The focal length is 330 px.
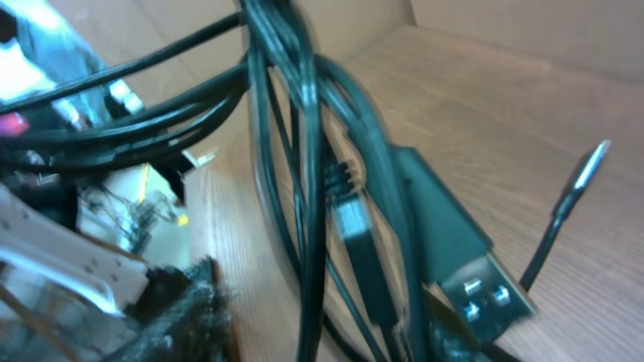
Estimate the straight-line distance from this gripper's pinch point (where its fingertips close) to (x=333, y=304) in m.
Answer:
0.403

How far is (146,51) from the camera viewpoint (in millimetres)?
787

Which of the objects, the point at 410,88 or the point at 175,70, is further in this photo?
the point at 175,70

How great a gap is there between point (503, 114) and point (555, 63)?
0.147 meters

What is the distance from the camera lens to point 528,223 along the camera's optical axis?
41.9cm

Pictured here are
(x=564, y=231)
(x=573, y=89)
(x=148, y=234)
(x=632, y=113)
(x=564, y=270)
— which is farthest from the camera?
(x=148, y=234)

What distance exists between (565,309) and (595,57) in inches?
16.72

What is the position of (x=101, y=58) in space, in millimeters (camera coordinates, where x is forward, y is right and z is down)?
(762, -515, -285)

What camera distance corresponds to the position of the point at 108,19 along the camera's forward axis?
0.729 meters

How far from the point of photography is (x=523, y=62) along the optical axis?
0.625m

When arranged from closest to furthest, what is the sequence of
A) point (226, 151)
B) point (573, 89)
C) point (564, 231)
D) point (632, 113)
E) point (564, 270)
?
point (564, 270), point (564, 231), point (632, 113), point (573, 89), point (226, 151)

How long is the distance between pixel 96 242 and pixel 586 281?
569 millimetres

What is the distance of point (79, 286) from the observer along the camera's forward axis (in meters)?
0.373

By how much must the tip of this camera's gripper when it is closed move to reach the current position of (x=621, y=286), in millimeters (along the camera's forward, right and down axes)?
(240, 313, 75)

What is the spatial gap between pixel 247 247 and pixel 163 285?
0.703 feet

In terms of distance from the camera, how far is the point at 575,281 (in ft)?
1.165

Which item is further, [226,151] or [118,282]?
[226,151]

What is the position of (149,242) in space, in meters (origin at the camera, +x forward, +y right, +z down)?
(2.509, -1.312, 0.490)

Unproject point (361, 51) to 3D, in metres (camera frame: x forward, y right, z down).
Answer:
(0.981, 0.128, -0.385)

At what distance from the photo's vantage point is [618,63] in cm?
49.8

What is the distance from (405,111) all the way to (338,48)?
1.258 feet

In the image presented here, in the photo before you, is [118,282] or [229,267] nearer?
[118,282]

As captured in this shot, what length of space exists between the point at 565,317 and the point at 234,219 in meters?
0.584

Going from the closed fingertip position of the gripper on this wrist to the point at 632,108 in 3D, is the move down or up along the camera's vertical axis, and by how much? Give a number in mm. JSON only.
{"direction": "up", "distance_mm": 137}

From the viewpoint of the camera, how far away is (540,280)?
1.216 ft

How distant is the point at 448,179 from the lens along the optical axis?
52.5cm

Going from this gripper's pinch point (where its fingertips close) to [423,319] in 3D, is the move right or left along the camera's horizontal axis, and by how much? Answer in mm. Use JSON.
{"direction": "right", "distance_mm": 24}
